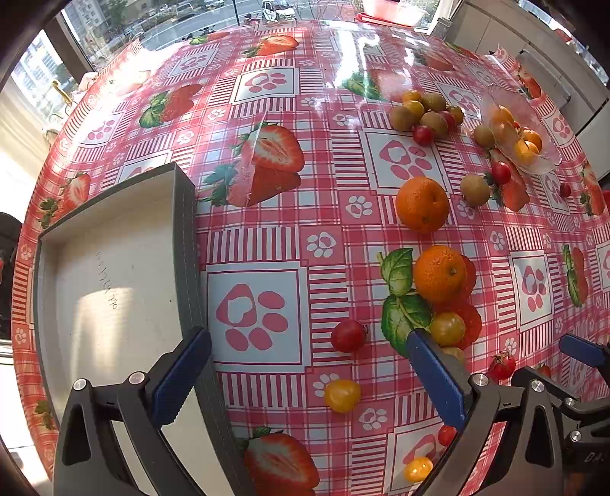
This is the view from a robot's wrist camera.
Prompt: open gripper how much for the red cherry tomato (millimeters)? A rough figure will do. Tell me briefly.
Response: Approximately 21 millimeters.

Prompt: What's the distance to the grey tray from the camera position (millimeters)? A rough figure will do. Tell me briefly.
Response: Approximately 149 millimeters.

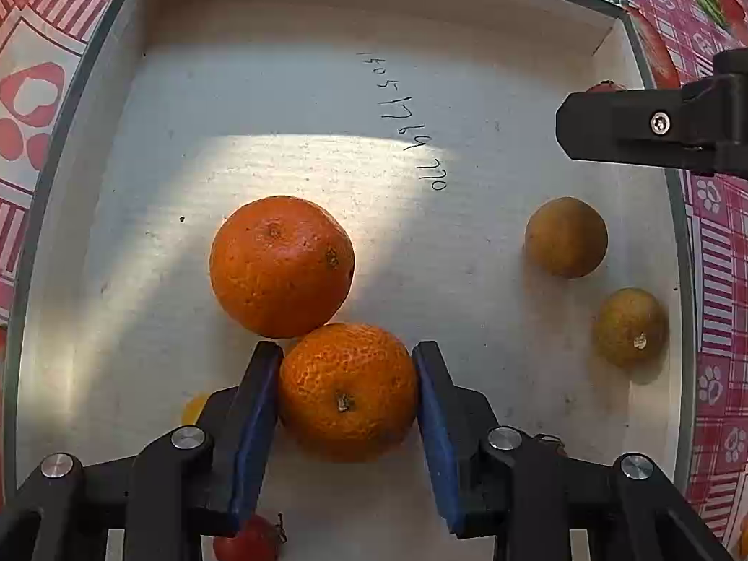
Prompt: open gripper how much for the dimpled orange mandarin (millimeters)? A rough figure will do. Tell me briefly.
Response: Approximately 33 millimeters.

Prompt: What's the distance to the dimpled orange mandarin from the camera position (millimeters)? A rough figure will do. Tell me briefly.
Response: Approximately 99 millimeters.

